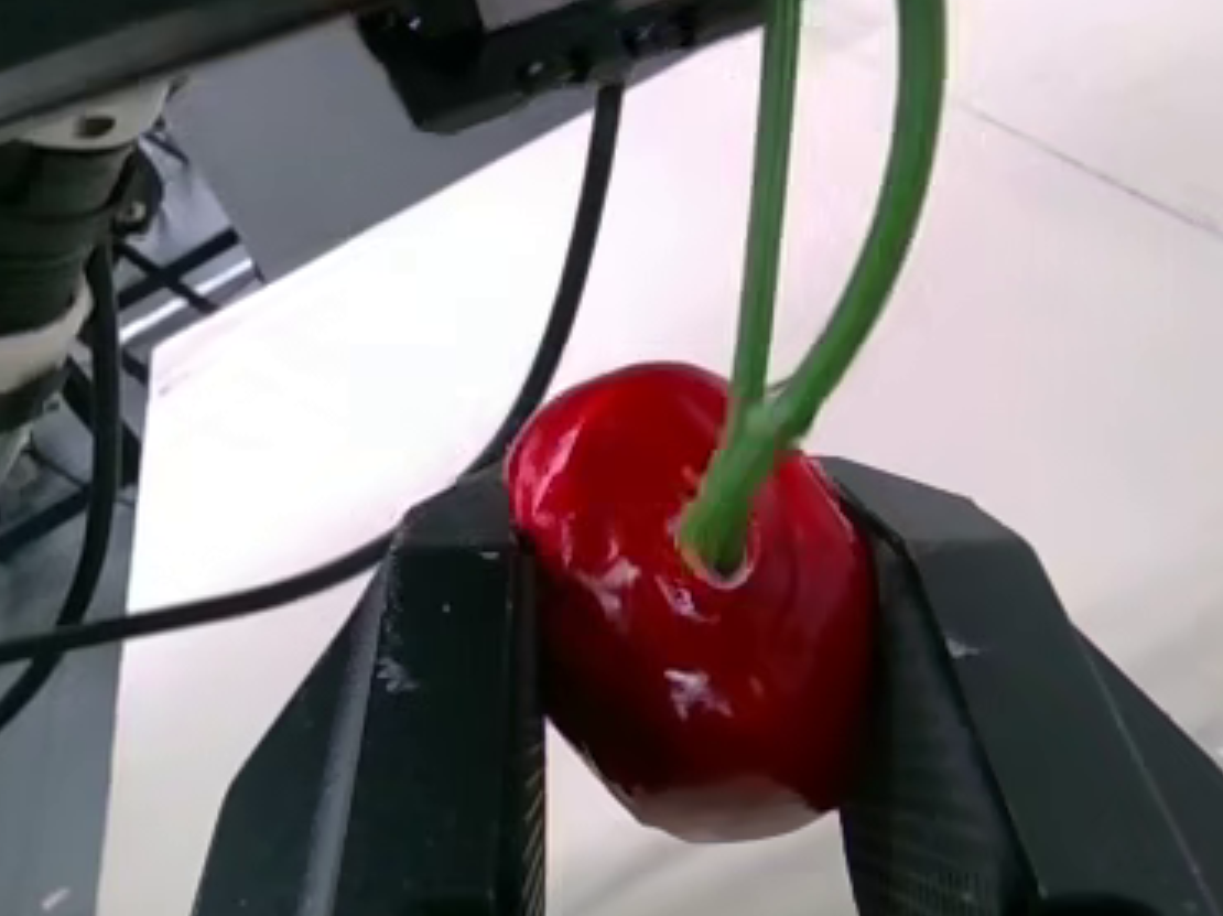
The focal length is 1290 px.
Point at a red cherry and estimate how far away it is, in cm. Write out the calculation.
Position in the image: (705, 692)
Edge pixels: (660, 366), (744, 838)
Span in the image = √((744 - 660)² + (838 - 366)²) = 479 px
Actual span ≈ 3.0 cm
Depth = focal length × actual span / span in the image = 1290 × 3.0 / 479 = 8.1 cm
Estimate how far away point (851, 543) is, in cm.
7.9
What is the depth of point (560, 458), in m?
0.081
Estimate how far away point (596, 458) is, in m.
0.080
